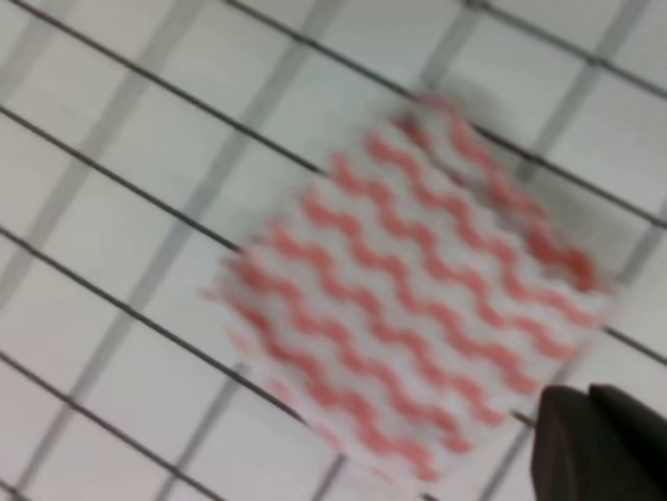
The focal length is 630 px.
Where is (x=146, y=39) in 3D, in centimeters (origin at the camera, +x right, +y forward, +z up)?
(-6.7, 24.5, 8.8)

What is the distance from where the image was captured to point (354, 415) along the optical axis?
0.717 feet

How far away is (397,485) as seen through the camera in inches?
8.71

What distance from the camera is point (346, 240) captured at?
22.3 cm

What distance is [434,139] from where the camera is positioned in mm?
225

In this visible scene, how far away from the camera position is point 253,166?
0.237m

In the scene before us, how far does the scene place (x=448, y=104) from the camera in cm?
22.9

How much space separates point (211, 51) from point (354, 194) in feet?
0.261

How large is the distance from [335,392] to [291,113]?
0.340 feet

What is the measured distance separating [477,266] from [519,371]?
37mm

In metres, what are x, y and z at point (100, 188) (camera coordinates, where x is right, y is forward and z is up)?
(-0.085, 0.243, 0.031)

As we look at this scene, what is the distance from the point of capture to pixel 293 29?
0.786 feet

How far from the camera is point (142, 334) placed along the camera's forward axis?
0.780ft

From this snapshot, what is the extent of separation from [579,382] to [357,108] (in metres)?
0.124

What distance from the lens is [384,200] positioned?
22.3 centimetres

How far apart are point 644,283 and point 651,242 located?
1.4cm

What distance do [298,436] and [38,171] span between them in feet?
0.465

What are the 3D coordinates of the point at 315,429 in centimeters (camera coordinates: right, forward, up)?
(-0.2, 22.3, -5.6)
